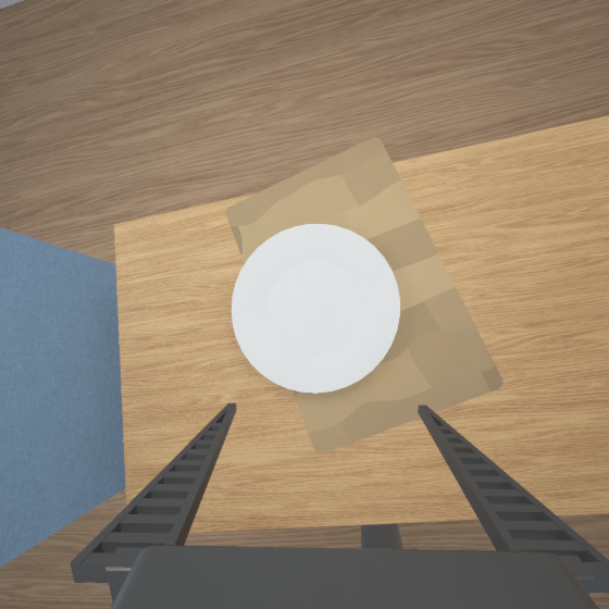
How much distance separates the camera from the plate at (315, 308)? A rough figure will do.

Approximately 46cm.

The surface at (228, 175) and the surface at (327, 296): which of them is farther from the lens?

the surface at (228, 175)

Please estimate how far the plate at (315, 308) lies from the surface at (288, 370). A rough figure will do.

Around 10cm.

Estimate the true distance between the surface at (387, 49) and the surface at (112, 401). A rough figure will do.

They're about 164cm apart.

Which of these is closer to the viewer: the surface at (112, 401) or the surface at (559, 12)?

I'd say the surface at (112, 401).

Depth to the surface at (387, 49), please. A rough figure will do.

It's about 130cm away.

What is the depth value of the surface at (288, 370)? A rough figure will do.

I'd say 44cm.

